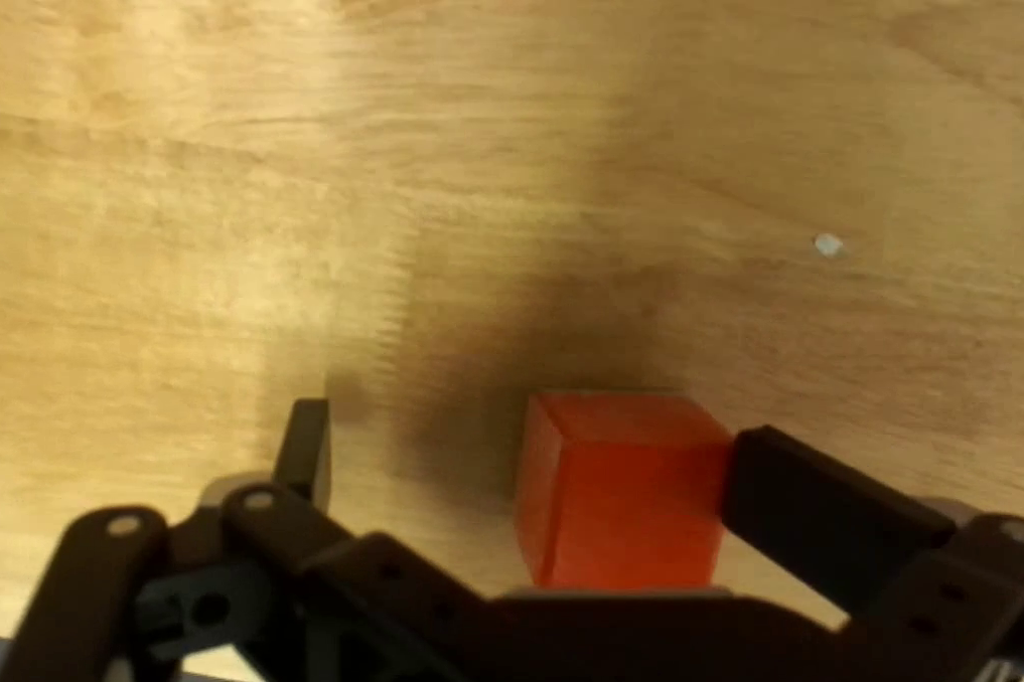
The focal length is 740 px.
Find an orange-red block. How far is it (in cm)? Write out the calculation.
Location: (625, 456)
Edges: (518, 487), (721, 495)
Span in the image = sqrt((721 - 518)^2 + (495 - 487)^2) = 203 px
Physical span ≈ 4.2 cm
Depth = focal length * physical span / span in the image = 740 * 4.2 / 203 = 15.3 cm
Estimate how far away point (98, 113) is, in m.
0.16
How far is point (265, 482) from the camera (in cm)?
11.7
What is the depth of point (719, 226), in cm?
15.5
